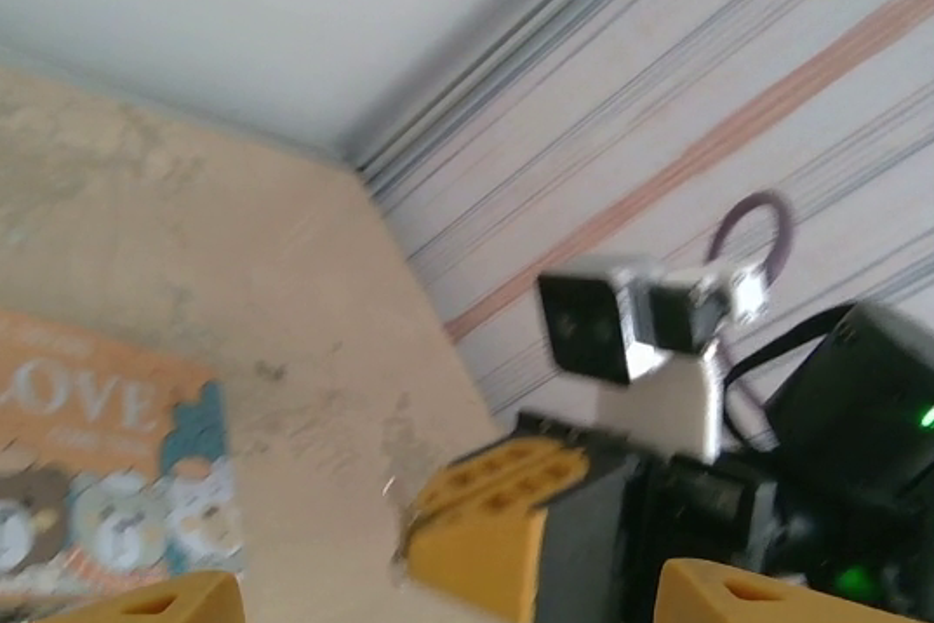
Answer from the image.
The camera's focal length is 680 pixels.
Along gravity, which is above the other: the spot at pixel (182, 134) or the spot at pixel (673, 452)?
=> The spot at pixel (673, 452).
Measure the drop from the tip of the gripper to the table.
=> Approximately 11.3 inches.
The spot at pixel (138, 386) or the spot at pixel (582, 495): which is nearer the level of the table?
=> The spot at pixel (138, 386).
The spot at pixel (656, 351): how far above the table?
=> Approximately 11.7 inches.
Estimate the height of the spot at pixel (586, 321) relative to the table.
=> Approximately 11.1 inches.
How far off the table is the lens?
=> Approximately 13.5 inches.
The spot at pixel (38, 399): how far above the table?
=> Approximately 2.9 inches.
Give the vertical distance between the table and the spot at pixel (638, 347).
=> Approximately 11.6 inches.
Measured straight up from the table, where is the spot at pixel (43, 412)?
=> Approximately 2.9 inches.
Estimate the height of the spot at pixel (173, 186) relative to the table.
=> Approximately 0.0 inches.
